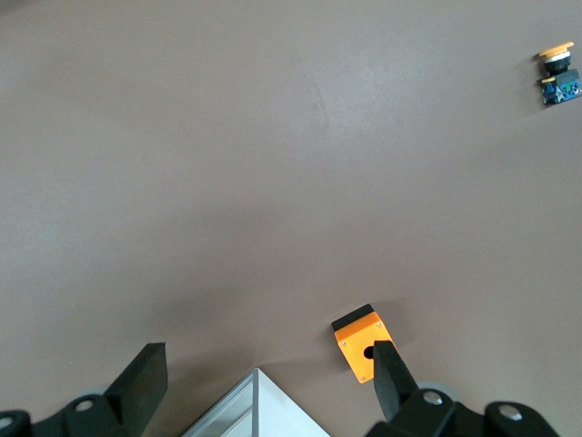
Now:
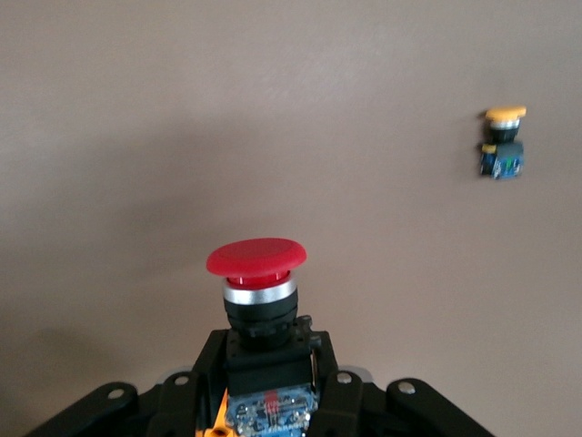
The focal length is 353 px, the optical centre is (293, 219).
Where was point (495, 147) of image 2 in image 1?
[553, 78]
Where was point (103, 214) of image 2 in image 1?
[257, 182]
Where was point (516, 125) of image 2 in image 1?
[568, 54]
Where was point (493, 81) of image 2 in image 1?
[539, 29]
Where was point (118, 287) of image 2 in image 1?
[271, 241]
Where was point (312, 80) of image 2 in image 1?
[400, 55]
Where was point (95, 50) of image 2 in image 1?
[247, 62]
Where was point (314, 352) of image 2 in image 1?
on the gripper
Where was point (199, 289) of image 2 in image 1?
[333, 235]
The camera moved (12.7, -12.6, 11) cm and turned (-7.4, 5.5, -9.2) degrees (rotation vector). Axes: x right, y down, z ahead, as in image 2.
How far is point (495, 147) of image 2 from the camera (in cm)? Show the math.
Match in image 1: (553, 78)
Lens distortion: small
Without the rotation = (553, 78) rotated by (7.4, -5.5, 9.2) degrees = (538, 75)
Shift in y = 75 − 147 = -72 px
Pixels from centre = 75 − 219 = -144 px
Depth = (focal length × move down − pixels from centre × move ahead) / shift = (353 × (-12.6) − (-144) × 11) / (-72) = (-4447.8 − (-1584)) / (-72) = -2863.8 / (-72) = 39.8 cm
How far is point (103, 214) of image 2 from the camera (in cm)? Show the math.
Match in image 1: (257, 182)
Lens distortion: small
Without the rotation = (257, 182) rotated by (7.4, -5.5, 9.2) degrees = (232, 126)
Shift in x = 232 − 103 = 129 px
Pixels from centre = 232 − 293 = -61 px
Depth = (focal length × move right − pixels from centre × move ahead) / shift = (353 × 12.7 − (-61) × 11) / 129 = (4483.1 − (-671)) / 129 = 5154.1 / 129 = 40.0 cm
